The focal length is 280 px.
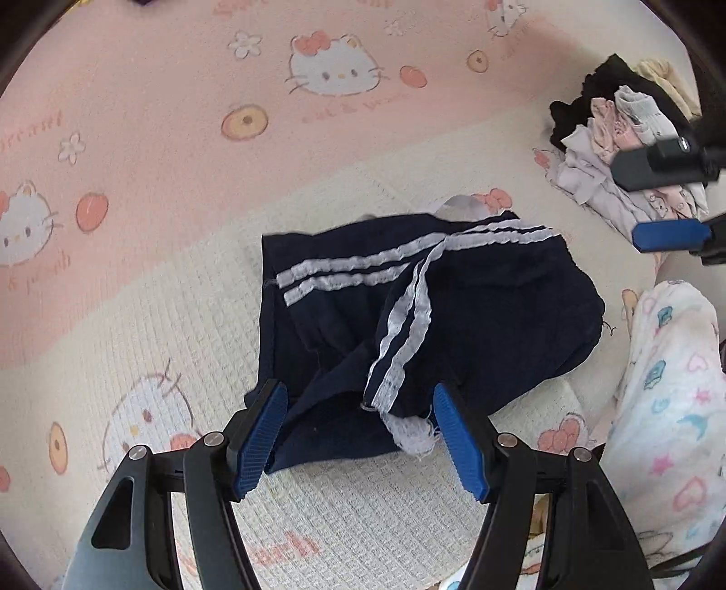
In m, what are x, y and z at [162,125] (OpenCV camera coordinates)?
(-0.284, -0.261, 0.260)

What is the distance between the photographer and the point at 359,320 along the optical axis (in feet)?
0.582

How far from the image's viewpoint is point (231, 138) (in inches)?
11.68

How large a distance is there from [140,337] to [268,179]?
215 millimetres

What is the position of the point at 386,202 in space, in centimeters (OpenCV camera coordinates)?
(2.6, -10.3, 26.3)

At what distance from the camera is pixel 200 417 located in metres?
0.174

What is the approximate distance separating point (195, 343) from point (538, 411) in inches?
10.95

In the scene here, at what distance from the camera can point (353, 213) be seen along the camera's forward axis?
256 mm

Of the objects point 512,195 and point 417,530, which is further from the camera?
point 512,195

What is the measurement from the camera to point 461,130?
33.7 centimetres

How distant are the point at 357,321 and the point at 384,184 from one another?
0.564 ft

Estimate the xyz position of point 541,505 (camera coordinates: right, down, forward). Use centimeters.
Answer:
(13.4, 14.7, 13.4)

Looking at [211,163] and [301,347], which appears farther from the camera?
[211,163]

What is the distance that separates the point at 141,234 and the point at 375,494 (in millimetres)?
363

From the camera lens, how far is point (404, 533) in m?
0.140

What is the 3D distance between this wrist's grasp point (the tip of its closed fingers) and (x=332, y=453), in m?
0.053

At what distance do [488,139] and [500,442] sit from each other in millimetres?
419

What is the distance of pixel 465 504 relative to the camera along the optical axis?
14.7cm

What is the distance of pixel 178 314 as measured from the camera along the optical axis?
8.28 inches

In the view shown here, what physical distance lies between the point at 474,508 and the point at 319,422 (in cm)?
12.7

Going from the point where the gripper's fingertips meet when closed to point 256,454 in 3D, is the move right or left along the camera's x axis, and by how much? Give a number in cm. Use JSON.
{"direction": "left", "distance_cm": 3.3}

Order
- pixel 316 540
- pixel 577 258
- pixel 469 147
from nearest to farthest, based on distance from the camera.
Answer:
pixel 316 540, pixel 577 258, pixel 469 147

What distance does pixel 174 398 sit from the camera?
0.586 ft

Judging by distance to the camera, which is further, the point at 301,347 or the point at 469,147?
the point at 469,147

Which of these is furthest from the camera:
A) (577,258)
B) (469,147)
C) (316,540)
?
(469,147)

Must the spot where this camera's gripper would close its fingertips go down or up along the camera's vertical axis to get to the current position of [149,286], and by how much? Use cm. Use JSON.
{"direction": "up", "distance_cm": 5.6}

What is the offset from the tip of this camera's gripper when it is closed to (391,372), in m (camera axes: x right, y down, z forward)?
(0.016, -0.002, 0.006)
